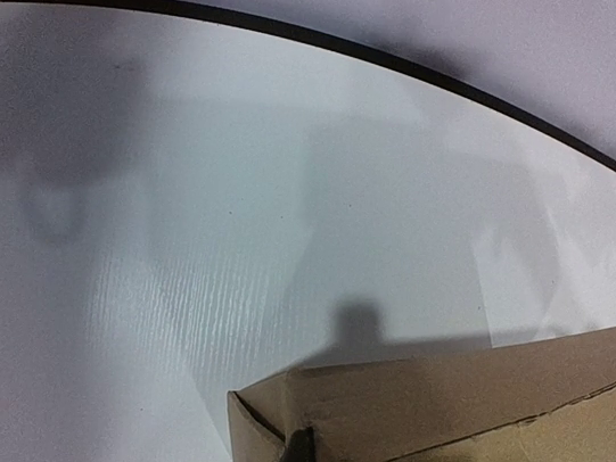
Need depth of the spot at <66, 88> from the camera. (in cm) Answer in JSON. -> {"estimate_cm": 28.2}
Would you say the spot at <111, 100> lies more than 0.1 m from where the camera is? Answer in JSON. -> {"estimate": true}
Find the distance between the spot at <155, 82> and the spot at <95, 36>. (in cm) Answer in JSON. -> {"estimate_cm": 8.5}
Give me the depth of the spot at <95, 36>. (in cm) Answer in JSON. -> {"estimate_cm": 29.8}
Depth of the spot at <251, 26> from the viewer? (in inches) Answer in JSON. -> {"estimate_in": 14.3}
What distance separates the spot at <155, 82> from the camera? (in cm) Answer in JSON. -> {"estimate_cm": 30.7}
